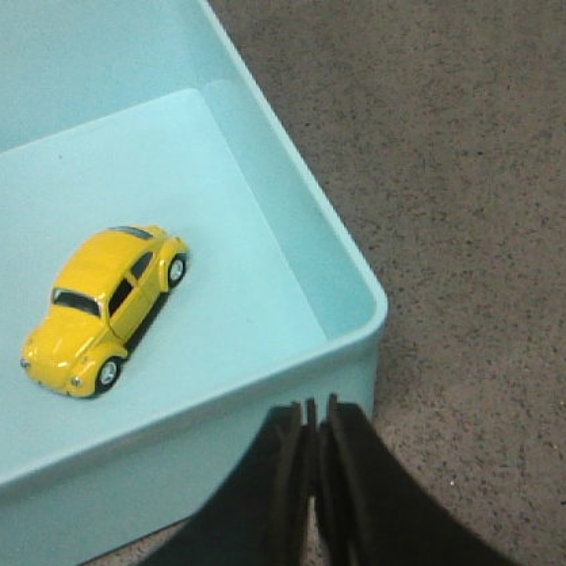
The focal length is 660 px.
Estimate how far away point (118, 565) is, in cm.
28.8
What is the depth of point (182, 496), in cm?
26.9
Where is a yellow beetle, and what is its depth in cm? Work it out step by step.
Location: (114, 278)
Edges: (49, 386), (152, 227)
Span in the image = sqrt((152 - 49)^2 + (386 - 227)^2) = 189 px
True span ≈ 9.8 cm
Distance from the camera = focal length * true span / span in the image = 660 * 9.8 / 189 = 34.2 cm
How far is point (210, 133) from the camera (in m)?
0.446
